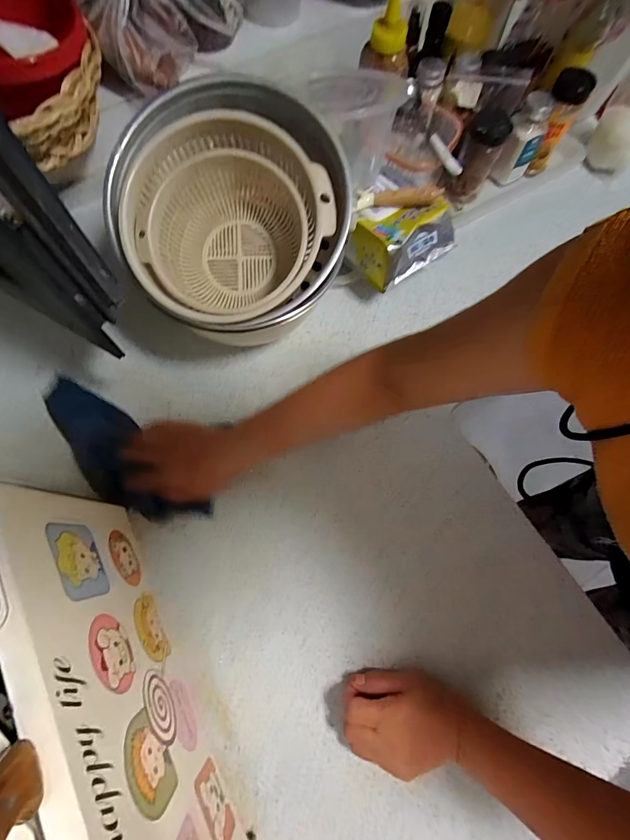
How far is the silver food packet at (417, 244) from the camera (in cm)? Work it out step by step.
Opposite edges: (448, 213), (388, 283)
True span ≈ 12.3 cm
Apparent span = √((448 − 388)² + (283 − 213)²) = 92 px
Focal length ≈ 380 px
Depth = focal length × true span ÷ apparent span = 380 × 12.3 ÷ 92 = 50.8 cm
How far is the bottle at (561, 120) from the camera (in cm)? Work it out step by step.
Opposite edges: (587, 69), (525, 176)
True span ≈ 19.8 cm
Apparent span = √((587 − 525)² + (176 − 69)²) = 124 px
Depth = focal length × true span ÷ apparent span = 380 × 19.8 ÷ 124 = 60.7 cm
